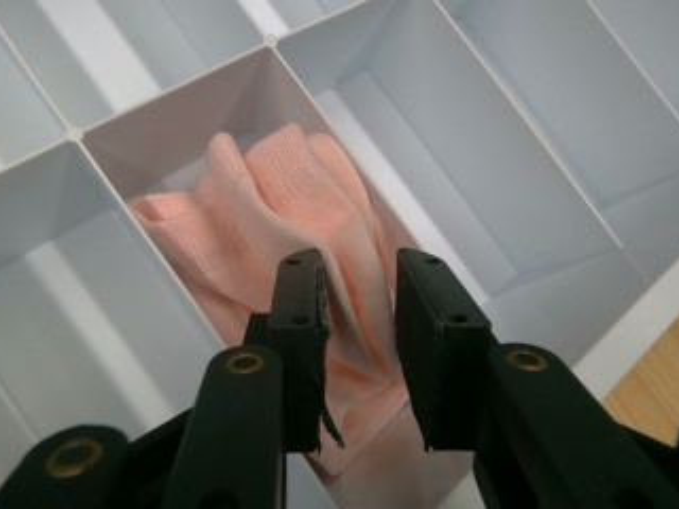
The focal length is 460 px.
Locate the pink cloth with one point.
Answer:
[298,202]

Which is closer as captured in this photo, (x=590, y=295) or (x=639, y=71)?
(x=590, y=295)

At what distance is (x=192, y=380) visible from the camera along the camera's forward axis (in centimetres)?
15.2

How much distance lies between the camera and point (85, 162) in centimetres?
11.6

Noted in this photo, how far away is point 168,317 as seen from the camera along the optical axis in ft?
0.505

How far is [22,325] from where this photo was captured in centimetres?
14.1

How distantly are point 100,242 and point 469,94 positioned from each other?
137 mm

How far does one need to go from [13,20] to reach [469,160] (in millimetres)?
177

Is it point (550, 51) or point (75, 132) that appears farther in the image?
point (550, 51)

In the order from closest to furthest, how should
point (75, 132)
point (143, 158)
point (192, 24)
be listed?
1. point (75, 132)
2. point (143, 158)
3. point (192, 24)

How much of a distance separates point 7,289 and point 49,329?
0.019 metres

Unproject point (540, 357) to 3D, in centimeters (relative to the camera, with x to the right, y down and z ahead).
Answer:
(3.0, 1.5, 6.9)

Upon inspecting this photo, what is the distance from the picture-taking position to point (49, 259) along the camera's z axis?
147 mm

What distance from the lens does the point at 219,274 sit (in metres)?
0.119

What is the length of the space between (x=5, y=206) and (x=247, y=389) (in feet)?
0.324

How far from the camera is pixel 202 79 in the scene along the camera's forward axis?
0.407 ft

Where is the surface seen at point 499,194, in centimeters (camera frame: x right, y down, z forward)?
(6.1, -2.3, 17.7)

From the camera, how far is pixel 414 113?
18.8 centimetres
